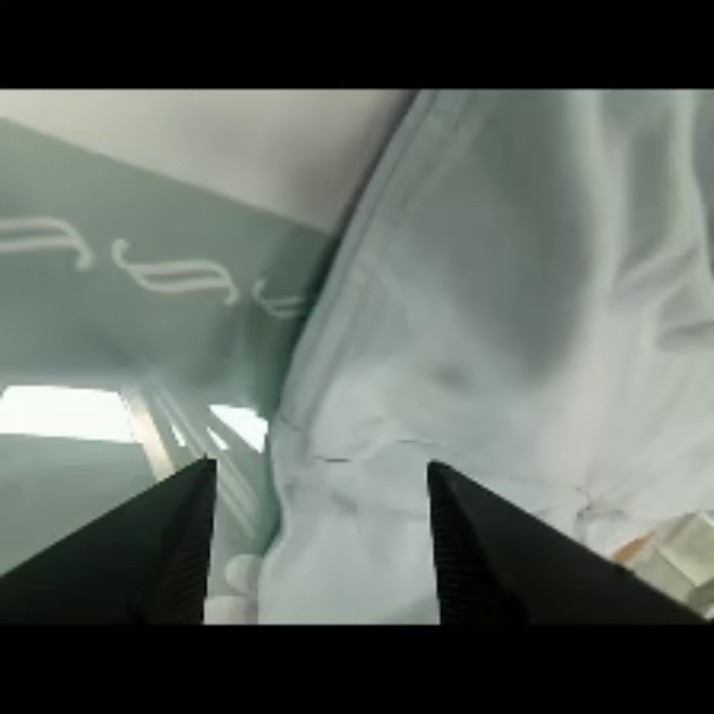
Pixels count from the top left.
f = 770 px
What's the depth of the spot at pixel (x=68, y=145) in this frame?
[A] 27.5 centimetres [B] 111.7 centimetres [C] 13.7 centimetres [D] 55.5 centimetres
C
Which is at less depth: the spot at pixel (x=170, y=342) or the spot at pixel (x=266, y=463)?
[A] the spot at pixel (x=170, y=342) [B] the spot at pixel (x=266, y=463)
A
Give the depth of the spot at pixel (x=368, y=508) relative to the camera.
[A] 47.8 centimetres [B] 27.0 centimetres
B
Work out how far the spot at pixel (x=49, y=208) is from the camera's viewpoint.
[A] 30.7 centimetres [B] 14.1 centimetres [C] 66.7 centimetres [D] 145.0 centimetres
B
The spot at pixel (x=269, y=549) is how far from the camera?
[A] 53.0 centimetres [B] 24.9 centimetres
B
